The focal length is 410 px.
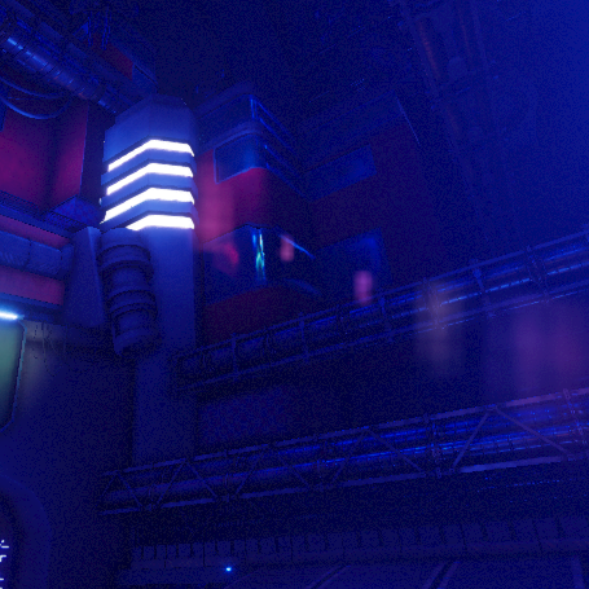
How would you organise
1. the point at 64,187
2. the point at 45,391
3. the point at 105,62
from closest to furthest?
1. the point at 45,391
2. the point at 64,187
3. the point at 105,62

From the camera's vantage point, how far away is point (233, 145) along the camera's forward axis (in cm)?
3487

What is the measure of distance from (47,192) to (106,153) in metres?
6.55

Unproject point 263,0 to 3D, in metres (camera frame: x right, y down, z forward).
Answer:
(-4.15, -40.12, 54.02)

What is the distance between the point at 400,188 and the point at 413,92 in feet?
99.8

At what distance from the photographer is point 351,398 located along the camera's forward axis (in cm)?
3137

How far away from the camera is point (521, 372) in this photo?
109ft

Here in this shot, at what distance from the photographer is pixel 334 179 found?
125 feet

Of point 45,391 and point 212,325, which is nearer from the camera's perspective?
point 45,391

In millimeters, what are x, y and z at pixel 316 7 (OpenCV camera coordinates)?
(3441, -43935, 60067)

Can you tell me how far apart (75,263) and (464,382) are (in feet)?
89.0

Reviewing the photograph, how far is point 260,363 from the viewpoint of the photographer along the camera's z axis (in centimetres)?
2777

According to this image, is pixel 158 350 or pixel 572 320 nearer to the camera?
pixel 158 350

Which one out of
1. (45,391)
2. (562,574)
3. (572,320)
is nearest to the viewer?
(562,574)

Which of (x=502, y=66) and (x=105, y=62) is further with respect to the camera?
(x=105, y=62)

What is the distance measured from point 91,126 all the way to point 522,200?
44.3 meters

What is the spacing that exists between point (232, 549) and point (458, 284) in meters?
17.0

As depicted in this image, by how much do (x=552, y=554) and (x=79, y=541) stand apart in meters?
22.3

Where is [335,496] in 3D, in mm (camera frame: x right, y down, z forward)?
(1927, 8955, 19154)

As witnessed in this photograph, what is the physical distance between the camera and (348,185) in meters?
36.8

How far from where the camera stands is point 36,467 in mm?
22532

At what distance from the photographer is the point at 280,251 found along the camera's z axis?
3148 cm

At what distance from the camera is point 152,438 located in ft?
89.5
